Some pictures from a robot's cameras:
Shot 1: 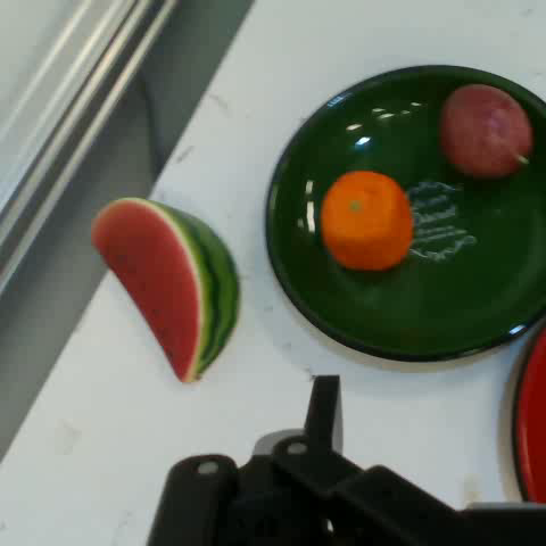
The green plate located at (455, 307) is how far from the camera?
467 millimetres.
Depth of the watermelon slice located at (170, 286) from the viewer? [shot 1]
471 millimetres.
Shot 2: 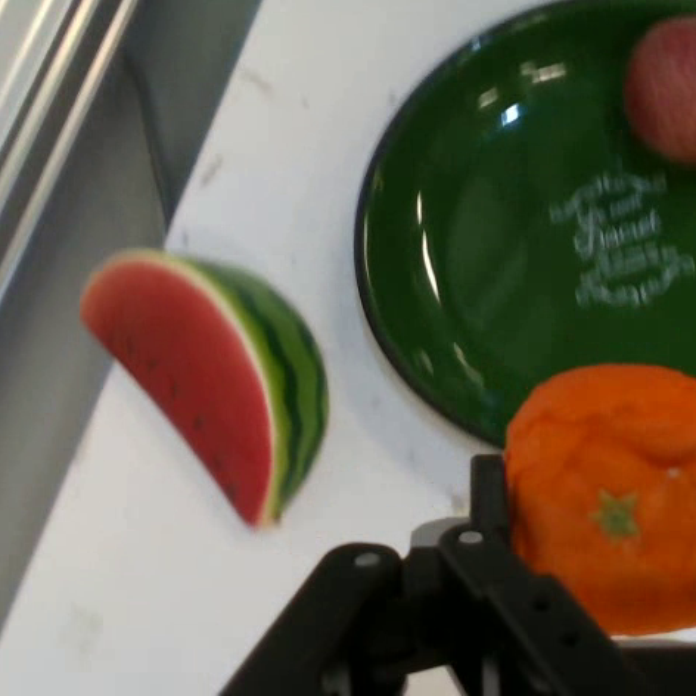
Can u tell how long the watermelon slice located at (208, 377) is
123 millimetres.
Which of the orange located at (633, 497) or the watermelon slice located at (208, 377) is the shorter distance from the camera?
The orange.
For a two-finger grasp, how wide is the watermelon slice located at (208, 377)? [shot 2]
75 millimetres.
